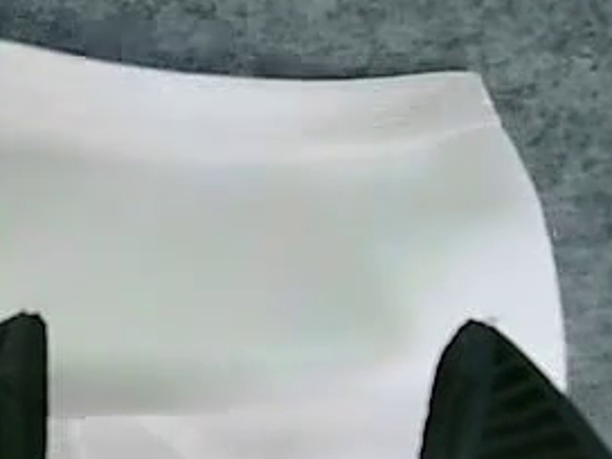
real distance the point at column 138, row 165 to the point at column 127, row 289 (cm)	2.2
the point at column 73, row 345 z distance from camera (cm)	17.3
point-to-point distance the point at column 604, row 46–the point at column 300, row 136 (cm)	5.4
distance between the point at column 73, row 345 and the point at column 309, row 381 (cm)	4.0
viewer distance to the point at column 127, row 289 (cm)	17.6
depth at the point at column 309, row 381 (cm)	17.6
